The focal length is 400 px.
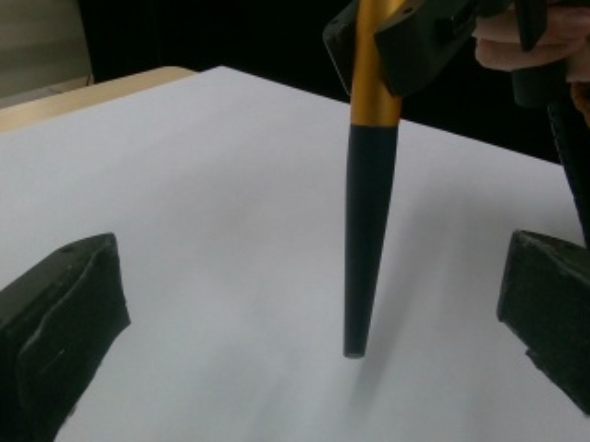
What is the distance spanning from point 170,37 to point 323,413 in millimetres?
1413

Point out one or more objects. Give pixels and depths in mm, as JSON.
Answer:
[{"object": "brush handle", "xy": [365, 229], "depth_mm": 147}]

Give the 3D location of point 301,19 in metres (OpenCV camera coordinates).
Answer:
(0.015, -0.517, 1.022)

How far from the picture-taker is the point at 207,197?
323 millimetres

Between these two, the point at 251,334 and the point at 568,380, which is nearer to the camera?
the point at 568,380

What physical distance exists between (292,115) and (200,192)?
213 mm

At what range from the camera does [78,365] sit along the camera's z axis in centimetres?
7.0

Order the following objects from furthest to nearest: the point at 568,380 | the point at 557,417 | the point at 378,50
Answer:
the point at 557,417
the point at 378,50
the point at 568,380

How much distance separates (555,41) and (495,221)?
20.3 centimetres

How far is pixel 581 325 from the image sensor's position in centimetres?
7.0

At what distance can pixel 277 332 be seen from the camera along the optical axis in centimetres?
22.6

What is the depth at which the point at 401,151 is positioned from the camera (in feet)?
1.49

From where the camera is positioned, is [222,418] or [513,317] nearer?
[513,317]

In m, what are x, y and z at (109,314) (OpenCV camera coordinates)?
(-0.038, 0.019, 0.080)

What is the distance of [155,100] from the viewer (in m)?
0.47

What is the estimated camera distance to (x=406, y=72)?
12.6 centimetres

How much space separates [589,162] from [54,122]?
456 millimetres

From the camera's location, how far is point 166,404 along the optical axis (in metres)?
0.18
